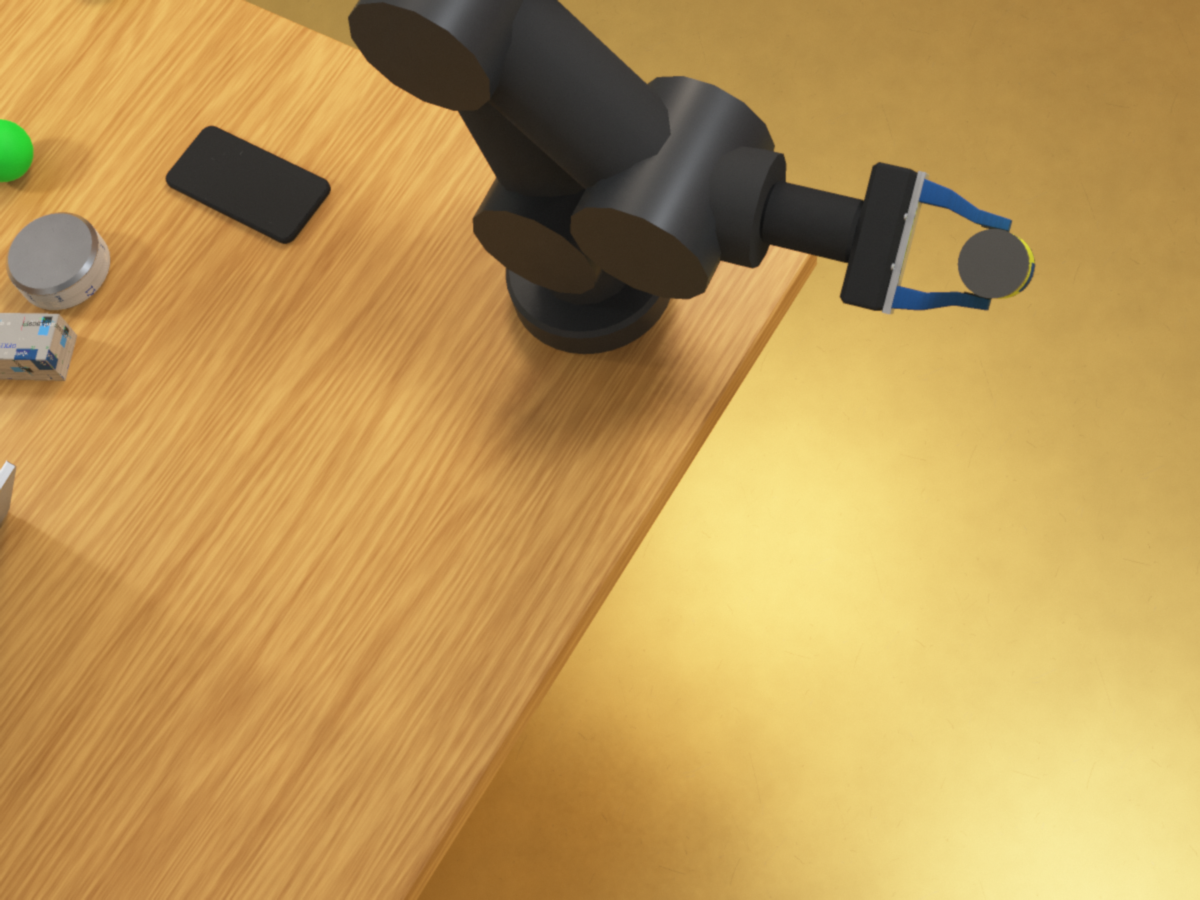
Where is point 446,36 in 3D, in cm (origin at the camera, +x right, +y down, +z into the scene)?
(-9.7, -26.2, 110.6)

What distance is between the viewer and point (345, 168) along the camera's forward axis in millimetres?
1561

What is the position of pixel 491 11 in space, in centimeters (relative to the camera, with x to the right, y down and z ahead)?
(-7.0, -28.1, 111.9)

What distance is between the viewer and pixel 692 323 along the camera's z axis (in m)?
1.440

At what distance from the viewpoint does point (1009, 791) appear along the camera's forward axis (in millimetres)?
2002

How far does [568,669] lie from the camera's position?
2.146 metres

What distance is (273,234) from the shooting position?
1.532 meters

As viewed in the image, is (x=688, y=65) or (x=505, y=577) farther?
(x=688, y=65)

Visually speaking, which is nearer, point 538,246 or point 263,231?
point 538,246

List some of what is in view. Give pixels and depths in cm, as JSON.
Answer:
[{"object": "can", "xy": [58, 261], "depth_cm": 152.1}]

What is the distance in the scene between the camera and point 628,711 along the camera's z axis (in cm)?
211.1

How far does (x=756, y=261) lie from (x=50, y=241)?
26.55 inches

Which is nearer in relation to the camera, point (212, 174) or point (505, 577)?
point (505, 577)

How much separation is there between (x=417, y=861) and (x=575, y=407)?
0.383m

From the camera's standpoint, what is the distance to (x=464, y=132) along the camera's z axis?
155.9 centimetres

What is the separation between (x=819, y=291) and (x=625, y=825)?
75.2 centimetres

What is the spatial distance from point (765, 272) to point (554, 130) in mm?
336

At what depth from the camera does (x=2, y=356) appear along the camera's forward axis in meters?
1.482
